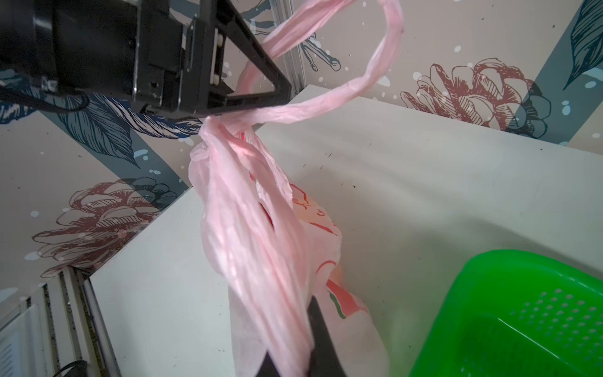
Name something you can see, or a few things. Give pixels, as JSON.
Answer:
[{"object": "crinkly pale-pink plastic bag", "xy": [254, 235]}]

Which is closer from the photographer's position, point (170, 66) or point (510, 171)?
point (170, 66)

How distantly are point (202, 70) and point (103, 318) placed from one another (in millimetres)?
465

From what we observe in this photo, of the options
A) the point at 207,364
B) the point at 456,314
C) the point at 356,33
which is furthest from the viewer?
the point at 356,33

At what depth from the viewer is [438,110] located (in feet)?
1.61

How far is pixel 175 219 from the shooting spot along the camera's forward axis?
46.1 cm

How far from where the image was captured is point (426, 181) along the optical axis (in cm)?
38.9

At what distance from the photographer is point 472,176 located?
0.38 meters

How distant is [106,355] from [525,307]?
578 millimetres

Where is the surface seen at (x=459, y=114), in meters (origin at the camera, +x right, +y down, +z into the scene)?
(0.354, -0.149, 0.468)

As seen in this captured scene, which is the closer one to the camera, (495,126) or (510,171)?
(510,171)

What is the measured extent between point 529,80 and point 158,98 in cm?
55.6

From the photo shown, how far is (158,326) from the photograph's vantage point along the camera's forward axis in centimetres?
33.6

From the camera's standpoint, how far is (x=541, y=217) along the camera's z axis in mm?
313

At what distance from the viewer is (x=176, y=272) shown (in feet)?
1.26

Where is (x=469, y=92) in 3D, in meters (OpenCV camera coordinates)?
(0.348, -0.180, 0.434)

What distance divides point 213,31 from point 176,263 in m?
0.40

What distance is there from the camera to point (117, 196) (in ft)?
1.53
